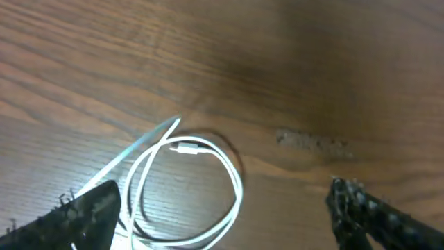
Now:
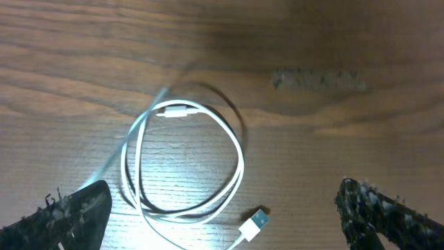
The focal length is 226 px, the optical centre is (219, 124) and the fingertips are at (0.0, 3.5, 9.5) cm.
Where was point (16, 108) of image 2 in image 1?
[35, 116]
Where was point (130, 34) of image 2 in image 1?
[161, 72]
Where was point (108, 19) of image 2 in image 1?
[144, 55]
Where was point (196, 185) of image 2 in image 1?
[190, 219]
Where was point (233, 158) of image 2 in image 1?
[230, 199]
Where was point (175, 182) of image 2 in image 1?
[170, 212]
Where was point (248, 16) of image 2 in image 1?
[265, 78]
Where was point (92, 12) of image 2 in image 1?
[132, 47]
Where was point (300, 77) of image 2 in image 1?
[299, 138]
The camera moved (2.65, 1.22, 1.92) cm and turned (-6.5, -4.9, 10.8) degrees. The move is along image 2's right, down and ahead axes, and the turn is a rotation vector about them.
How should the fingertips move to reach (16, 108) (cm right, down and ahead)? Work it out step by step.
Same point in image 1: (35, 116)
Lens distortion: small
Corrected for the turn = (35, 116) rotated by (6.5, 4.9, -10.8) degrees = (64, 123)
Parallax in x = 64 - 16 = 48 px
Pixels from centre = 64 - 219 = -155 px
Depth = (focal length * move right - pixels from centre * move ahead) / parallax = (226 * 2.65 - (-155) * 1.92) / 48 = (598.9 - (-297.6)) / 48 = 896.5 / 48 = 18.7 cm
Right of the camera ≈ -17.1 cm
Down from the camera ≈ -1.3 cm
Offset = (right, down, depth) - fingertips = (-17.1, -1.3, 18.7) - (0.0, 3.5, 9.5) = (-17.1, -4.8, 9.2) cm
Would closing now pinch that exact spot? no
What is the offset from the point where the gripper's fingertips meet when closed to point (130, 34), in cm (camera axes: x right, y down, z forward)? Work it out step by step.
Same point in image 1: (161, 72)
Lens distortion: small
Corrected for the turn = (161, 72) rotated by (6.5, 4.9, -10.8) degrees = (169, 56)
Parallax in x = 169 - 130 = 39 px
Pixels from centre = 169 - 219 = -50 px
Depth = (focal length * move right - pixels from centre * move ahead) / parallax = (226 * 2.65 - (-50) * 1.92) / 39 = (598.9 - (-96)) / 39 = 694.9 / 39 = 17.8 cm
Right of the camera ≈ -7.2 cm
Down from the camera ≈ -7.1 cm
Offset = (right, down, depth) - fingertips = (-7.2, -7.1, 17.8) - (0.0, 3.5, 9.5) = (-7.2, -10.6, 8.3) cm
Would closing now pinch that exact spot? no
